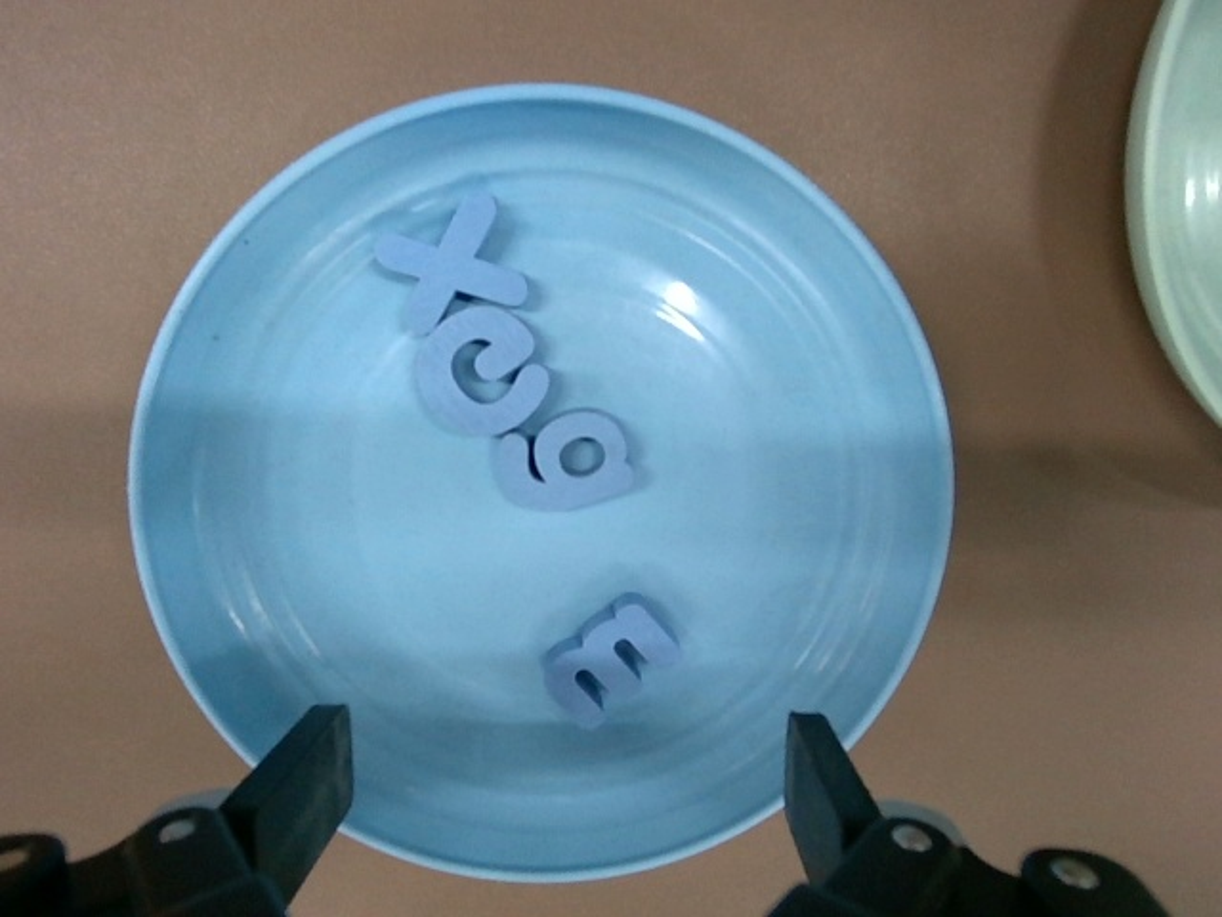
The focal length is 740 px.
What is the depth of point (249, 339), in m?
0.18
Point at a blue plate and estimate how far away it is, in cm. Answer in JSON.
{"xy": [333, 549], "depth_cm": 19.6}
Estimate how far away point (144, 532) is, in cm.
17.1
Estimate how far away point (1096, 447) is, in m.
0.21
